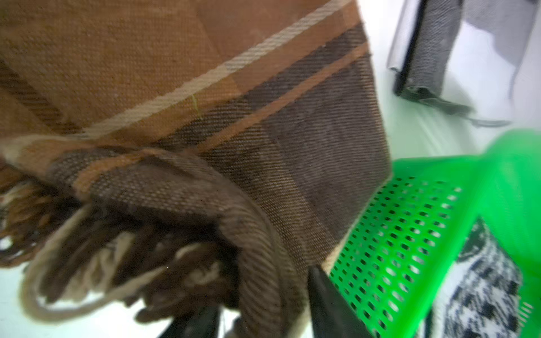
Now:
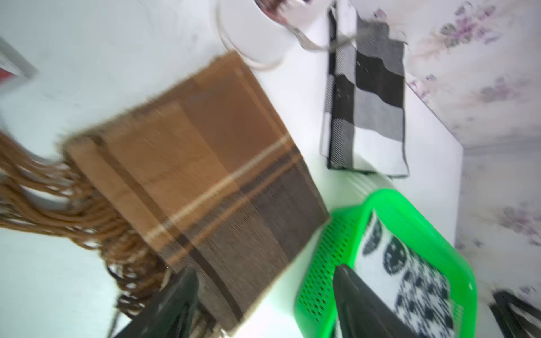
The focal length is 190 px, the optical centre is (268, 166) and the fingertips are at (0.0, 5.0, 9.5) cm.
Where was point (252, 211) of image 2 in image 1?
[263, 144]
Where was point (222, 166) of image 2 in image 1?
[208, 40]
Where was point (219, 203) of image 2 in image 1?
[200, 120]
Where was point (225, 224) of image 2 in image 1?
[209, 160]
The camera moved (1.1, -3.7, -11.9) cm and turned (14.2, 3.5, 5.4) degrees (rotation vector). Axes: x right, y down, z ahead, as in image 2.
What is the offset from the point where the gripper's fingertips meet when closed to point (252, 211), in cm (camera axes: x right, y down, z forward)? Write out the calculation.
Match in image 1: (263, 144)
Lens distortion: small, but non-square pixels can throw off triangulation
Depth by eye ≈ 24.8 cm
Right of the camera ≈ -2.1 cm
Down from the camera ≈ 5.5 cm
Offset = (right, down, depth) - fingertips = (-2.1, 5.5, 24.8) - (0.0, 5.0, 9.5) = (-2.1, 0.5, 15.3) cm
Between the fingers? no
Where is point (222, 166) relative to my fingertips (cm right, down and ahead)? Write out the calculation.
Match in image 1: (208, 40)
Lens distortion: small
Corrected for the turn = (208, 40) rotated by (-14.2, -3.5, -5.4) degrees = (194, 103)
Parallax in y = 103 - 166 = -63 px
Pixels from centre = 103 - 166 = -63 px
Depth = (focal length · move down - pixels from centre · move ahead) / parallax = (190 · (-3.7) - (-63) · (-11.9)) / (-63) = (-703 - 749.7) / (-63) = -1452.7 / (-63) = 23.1 cm
Right of the camera = (x - centre x) · depth / focal length = (222 - 268) · 23.1 / 190 = -5.6 cm
Down from the camera = (y - centre y) · depth / focal length = (166 - 166) · 23.1 / 190 = 0.0 cm
Offset = (right, down, depth) - fingertips = (-5.6, 0.0, 23.1) - (0.0, 5.0, 9.5) = (-5.6, -5.0, 13.6) cm
Between the fingers? no
